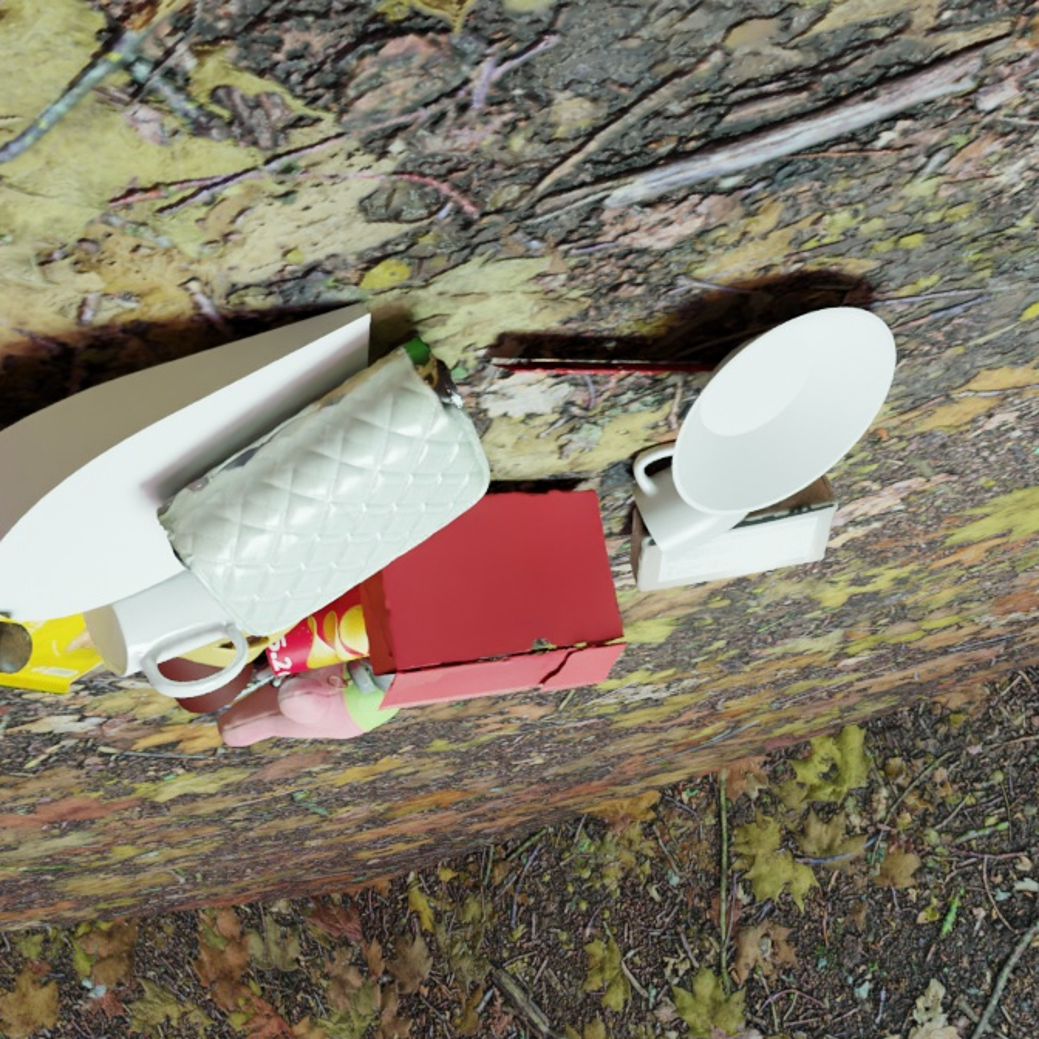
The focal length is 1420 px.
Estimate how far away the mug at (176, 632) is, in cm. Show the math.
Opposite edges: (108, 667), (229, 615)
Actual size: about 8.9 cm
Apparent size = sqrt((229 - 108)^2 + (667 - 615)^2) = 132 px
Depth = focal length * actual size / apparent size = 1420 * 8.9 / 132 = 95.7 cm
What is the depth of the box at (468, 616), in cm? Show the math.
Opposite edges: (344, 597), (617, 600)
Actual size: about 23.1 cm
Apparent size = sqrt((617 - 344)^2 + (600 - 597)^2) = 273 px
Depth = focal length * actual size / apparent size = 1420 * 23.1 / 273 = 120.2 cm
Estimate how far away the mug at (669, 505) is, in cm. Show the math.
Opposite edges: (639, 452), (717, 534)
Actual size: about 9.3 cm
Apparent size = sqrt((717 - 639)^2 + (534 - 452)^2) = 113 px
Depth = focal length * actual size / apparent size = 1420 * 9.3 / 113 = 116.9 cm
